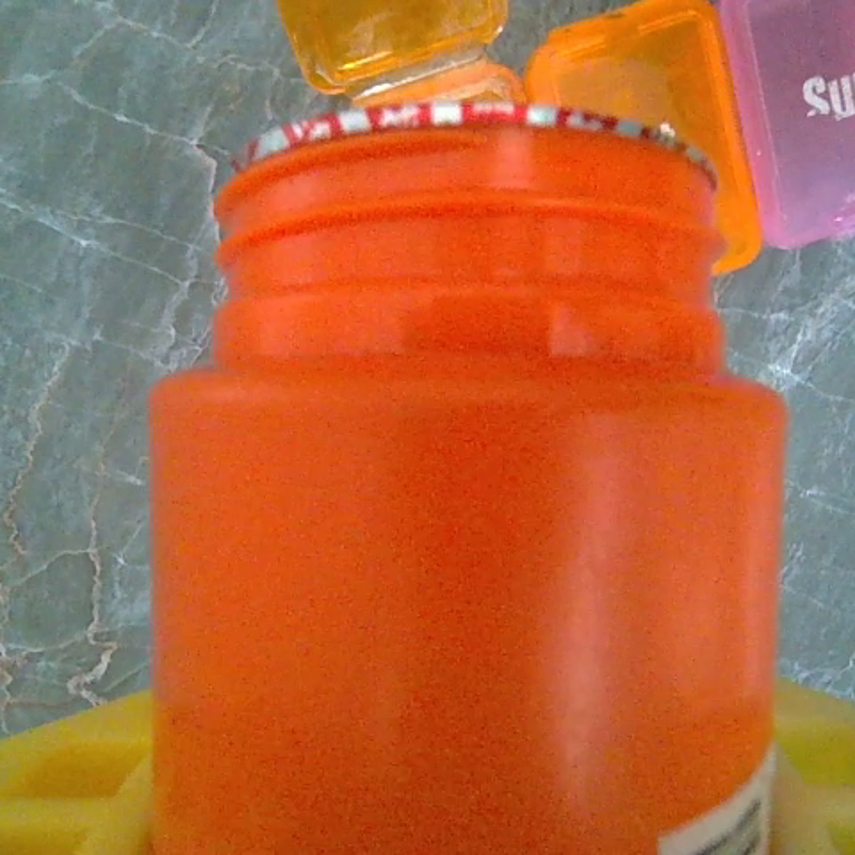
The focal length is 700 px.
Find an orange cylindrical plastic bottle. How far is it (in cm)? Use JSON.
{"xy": [469, 472], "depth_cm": 4.7}
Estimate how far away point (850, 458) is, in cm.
13.9
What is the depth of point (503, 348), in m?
0.051
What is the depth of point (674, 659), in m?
0.052
